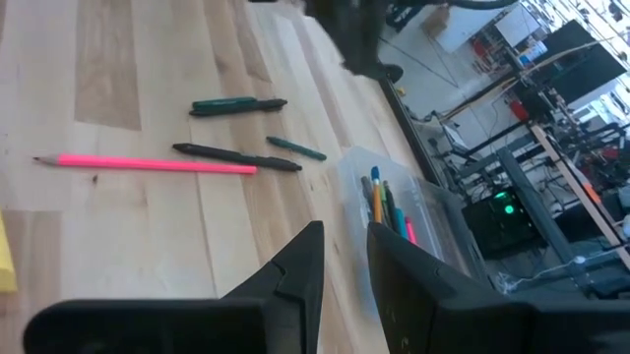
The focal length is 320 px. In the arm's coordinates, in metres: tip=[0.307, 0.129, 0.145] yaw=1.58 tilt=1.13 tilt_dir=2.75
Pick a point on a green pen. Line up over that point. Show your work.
Green pen: at (236, 103)
Going straight down, the gripper lands at: (173, 319)
Error right in the image ≈ 0.012 m
Error up in the image ≈ 0.227 m
Image right, in the arm's axes = (cos(yaw), sin(yaw)) = (cos(1.58), sin(1.58)) = (-0.009, 1.000)
Image up, in the arm's axes = (-sin(yaw), cos(yaw)) = (-1.000, -0.009)
Move = error right × image right + error up × image up = 0.012 × (-0.009, 1.000) + 0.227 × (-1.000, -0.009) = (-0.227, 0.010) m
New position = tip + move = (0.307, 0.129) + (-0.227, 0.010) = (0.080, 0.139) m
Distance to move = √((-0.227)² + 0.010²) = 0.227 m
Already lined up (within 0.02 m)? 0.227 ≥ 0.02, so no
